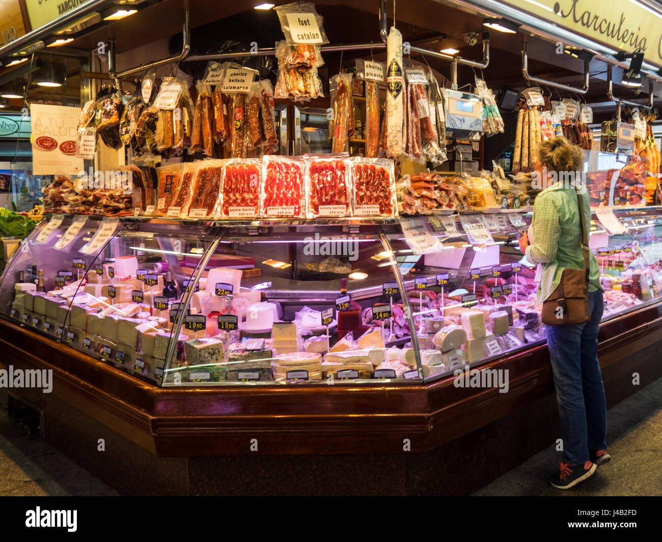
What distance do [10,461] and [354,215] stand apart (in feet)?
9.19

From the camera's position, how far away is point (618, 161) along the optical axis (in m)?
5.48

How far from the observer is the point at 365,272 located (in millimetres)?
3086

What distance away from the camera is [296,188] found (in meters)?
3.06

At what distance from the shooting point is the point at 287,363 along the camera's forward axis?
113 inches

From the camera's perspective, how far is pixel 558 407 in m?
3.55

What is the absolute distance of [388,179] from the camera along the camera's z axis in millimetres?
3107

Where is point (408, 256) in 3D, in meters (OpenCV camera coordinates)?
(0.42, -0.08, 3.14)

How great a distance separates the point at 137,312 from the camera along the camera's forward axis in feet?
11.2

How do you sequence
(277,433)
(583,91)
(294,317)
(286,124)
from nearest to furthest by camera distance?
(277,433), (294,317), (583,91), (286,124)

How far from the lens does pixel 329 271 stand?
3.31 m

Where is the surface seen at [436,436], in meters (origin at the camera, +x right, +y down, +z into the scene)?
(0.51, 0.81, 2.80)

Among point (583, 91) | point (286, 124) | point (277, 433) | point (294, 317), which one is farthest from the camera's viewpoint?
point (286, 124)

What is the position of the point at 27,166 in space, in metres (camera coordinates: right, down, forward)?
(-3.54, -1.22, 6.70)

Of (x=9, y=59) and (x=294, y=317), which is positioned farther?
(x=9, y=59)

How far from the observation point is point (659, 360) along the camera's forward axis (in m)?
5.29

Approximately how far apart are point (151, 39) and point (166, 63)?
77cm

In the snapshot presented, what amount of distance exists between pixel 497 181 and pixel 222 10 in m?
2.08

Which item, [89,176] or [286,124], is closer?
[89,176]

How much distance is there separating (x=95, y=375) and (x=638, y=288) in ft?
13.9

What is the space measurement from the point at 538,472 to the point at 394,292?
160 centimetres

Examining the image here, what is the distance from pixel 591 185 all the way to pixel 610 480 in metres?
2.73

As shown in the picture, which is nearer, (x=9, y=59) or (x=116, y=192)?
(x=116, y=192)
